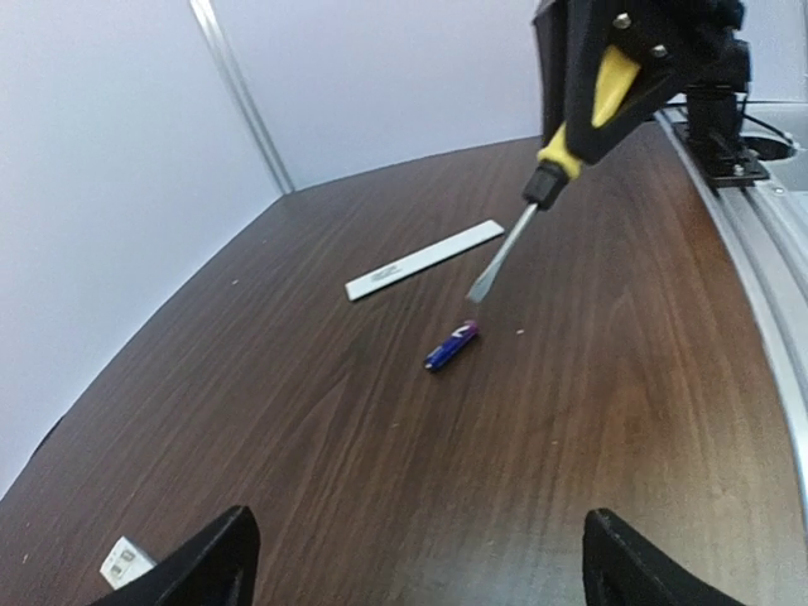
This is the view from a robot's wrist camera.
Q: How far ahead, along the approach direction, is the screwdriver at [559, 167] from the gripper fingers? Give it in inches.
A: Approx. 4.2 in.
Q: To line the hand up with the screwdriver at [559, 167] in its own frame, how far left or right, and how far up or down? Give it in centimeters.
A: Shift 5.7 cm right and 7.6 cm up.
